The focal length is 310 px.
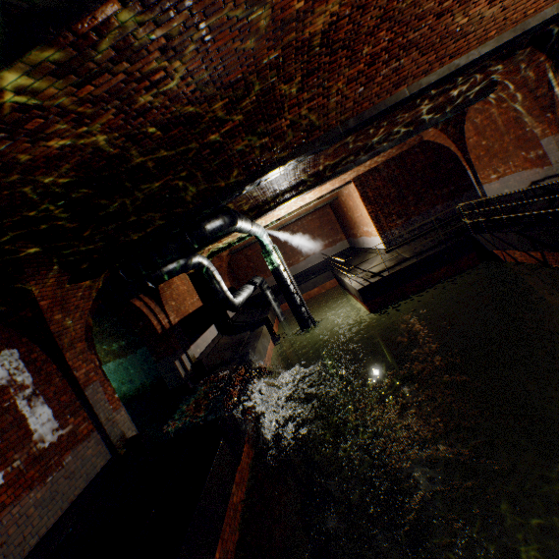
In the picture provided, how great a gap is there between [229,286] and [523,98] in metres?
16.9

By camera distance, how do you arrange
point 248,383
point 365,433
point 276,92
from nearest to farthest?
point 276,92
point 248,383
point 365,433

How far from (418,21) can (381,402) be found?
13.4 metres

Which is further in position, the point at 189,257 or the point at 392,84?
the point at 189,257

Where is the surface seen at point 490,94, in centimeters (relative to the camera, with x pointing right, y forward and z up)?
(675, 1033, 592)

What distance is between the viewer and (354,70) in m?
4.38

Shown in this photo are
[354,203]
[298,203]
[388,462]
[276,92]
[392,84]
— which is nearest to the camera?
[276,92]

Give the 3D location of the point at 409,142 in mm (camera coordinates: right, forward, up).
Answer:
(5796, 14340, 6132)

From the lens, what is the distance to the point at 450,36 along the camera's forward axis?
15.5ft

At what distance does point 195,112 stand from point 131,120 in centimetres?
77

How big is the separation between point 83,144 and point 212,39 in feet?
5.23

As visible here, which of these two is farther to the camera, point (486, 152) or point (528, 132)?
point (486, 152)

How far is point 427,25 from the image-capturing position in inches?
167

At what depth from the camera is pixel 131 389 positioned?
38.7 ft

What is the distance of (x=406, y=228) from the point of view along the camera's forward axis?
15360mm

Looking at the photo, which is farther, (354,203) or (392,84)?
(354,203)

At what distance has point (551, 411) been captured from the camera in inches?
388

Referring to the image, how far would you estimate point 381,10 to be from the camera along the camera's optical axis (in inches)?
137

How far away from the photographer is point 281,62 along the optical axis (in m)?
3.44

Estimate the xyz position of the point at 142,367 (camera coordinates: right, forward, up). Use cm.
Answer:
(-517, 1166, -334)

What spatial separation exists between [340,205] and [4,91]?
66.3 feet

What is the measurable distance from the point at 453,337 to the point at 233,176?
12220 millimetres

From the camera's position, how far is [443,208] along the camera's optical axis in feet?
49.8
